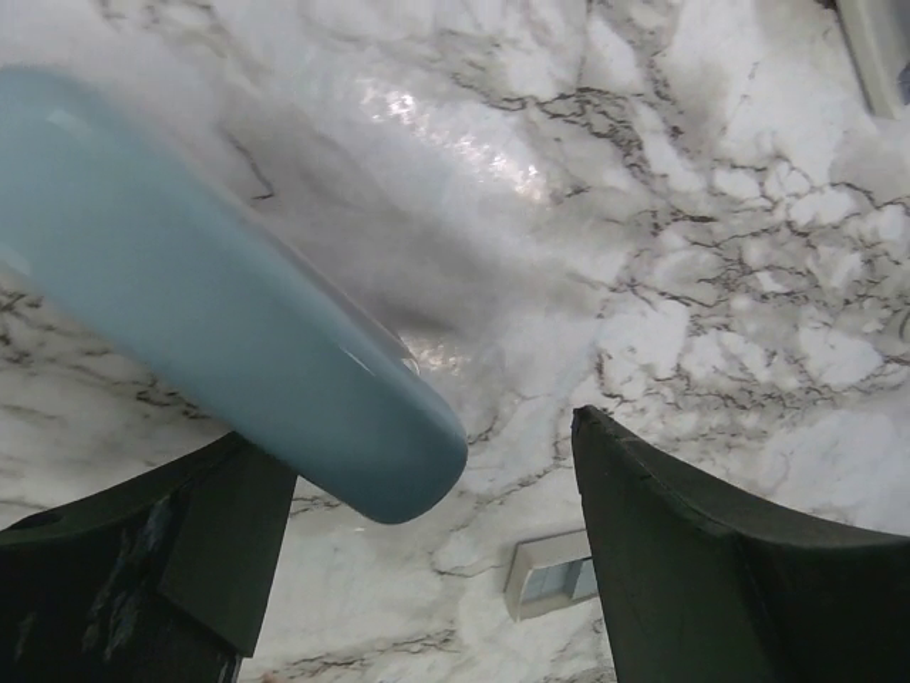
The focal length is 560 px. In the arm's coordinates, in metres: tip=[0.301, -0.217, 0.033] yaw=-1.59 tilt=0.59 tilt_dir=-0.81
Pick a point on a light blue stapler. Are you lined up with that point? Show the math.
Light blue stapler: at (131, 242)
Where the gripper would land: (409, 385)
Offset right in the image ~ -0.057 m
Offset up in the image ~ 0.061 m
Image right, in the arm's axes = (cos(yaw), sin(yaw)) = (cos(-1.59), sin(-1.59)) = (-0.019, -1.000)
Image up, in the arm's axes = (-sin(yaw), cos(yaw)) = (1.000, -0.019)
Move = offset right * image right + offset up * image up = -0.057 * (-0.019, -1.000) + 0.061 * (1.000, -0.019) = (0.062, 0.056) m
Target = tip + move = (0.301, -0.217) + (0.062, 0.056) = (0.363, -0.161) m
Length of the move = sqrt(0.062**2 + 0.056**2) = 0.084 m
Lined up (within 0.02 m)? 0.084 >= 0.02, so no
